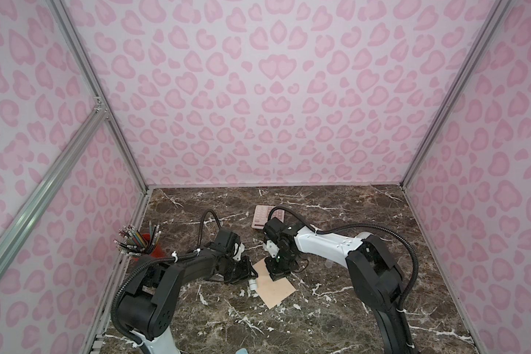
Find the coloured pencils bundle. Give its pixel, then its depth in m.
(129, 241), 0.857 m
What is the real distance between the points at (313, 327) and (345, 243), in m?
0.373
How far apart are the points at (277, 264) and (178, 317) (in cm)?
35.7
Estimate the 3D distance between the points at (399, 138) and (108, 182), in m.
1.134
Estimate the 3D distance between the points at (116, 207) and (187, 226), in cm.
28.6
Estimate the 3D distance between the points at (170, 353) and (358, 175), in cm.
101.4
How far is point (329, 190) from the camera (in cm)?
121.7
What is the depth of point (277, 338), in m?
0.824
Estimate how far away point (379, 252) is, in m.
0.570
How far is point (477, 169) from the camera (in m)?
0.876
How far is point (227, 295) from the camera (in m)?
0.912
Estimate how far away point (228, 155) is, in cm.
115.4
